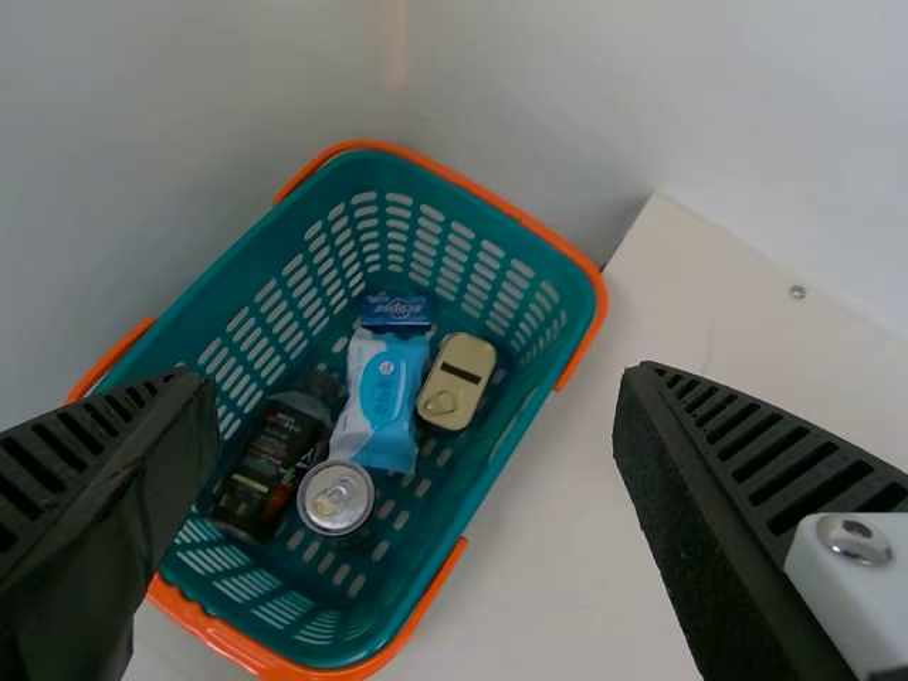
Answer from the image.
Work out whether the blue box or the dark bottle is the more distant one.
The blue box.
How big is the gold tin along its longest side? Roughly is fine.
4 inches.
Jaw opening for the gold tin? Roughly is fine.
2 inches.
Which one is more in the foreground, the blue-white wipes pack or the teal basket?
The teal basket.
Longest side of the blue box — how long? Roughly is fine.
3 inches.
